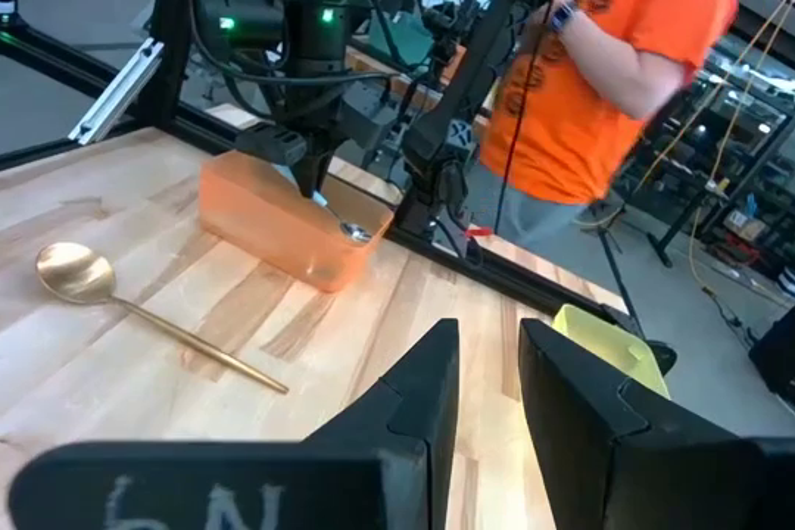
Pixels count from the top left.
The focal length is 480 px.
Is the gold spoon at x=75, y=271 at a distance of less than 200 mm from the tips of the gripper fingers? Answer yes or no. -> No
